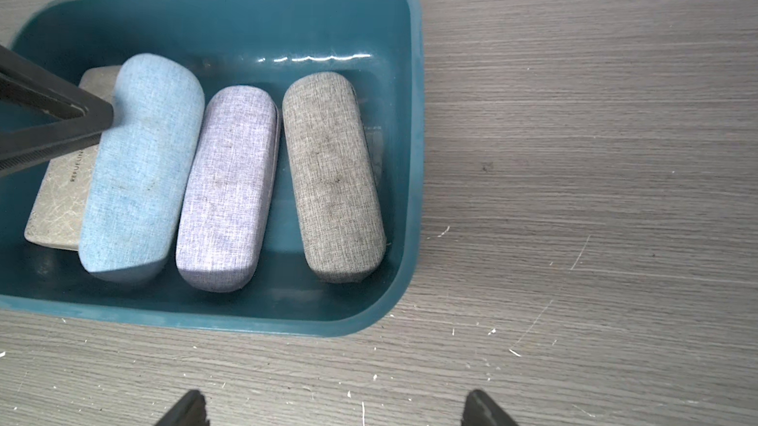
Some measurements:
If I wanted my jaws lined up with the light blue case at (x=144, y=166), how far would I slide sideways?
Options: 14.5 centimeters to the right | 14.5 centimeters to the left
14.5 centimeters to the left
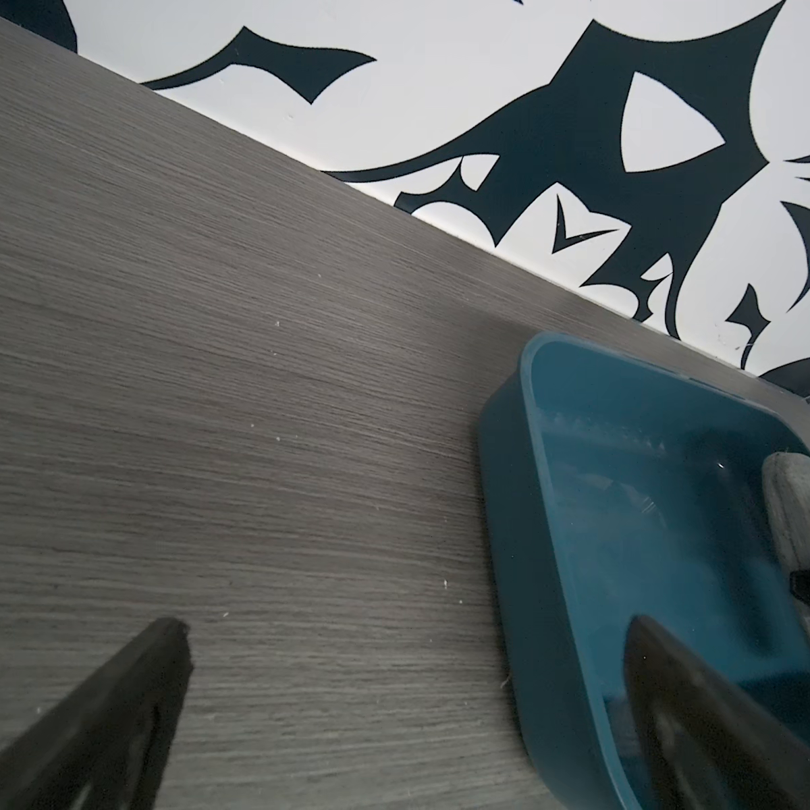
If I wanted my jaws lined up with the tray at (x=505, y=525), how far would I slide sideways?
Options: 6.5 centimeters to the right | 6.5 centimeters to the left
6.5 centimeters to the right
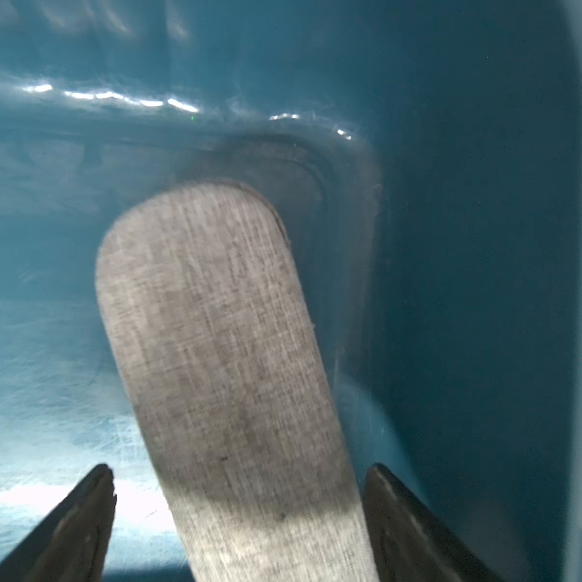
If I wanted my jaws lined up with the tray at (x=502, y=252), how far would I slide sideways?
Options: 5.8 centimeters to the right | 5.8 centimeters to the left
5.8 centimeters to the right
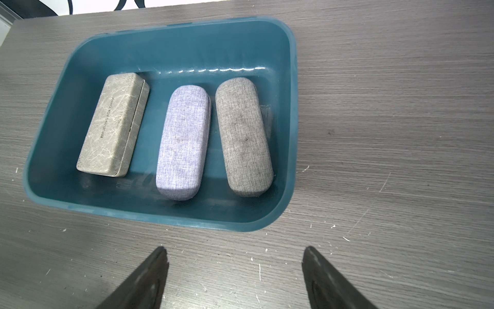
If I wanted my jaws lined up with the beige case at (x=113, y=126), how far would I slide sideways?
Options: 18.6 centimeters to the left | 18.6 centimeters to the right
18.6 centimeters to the left
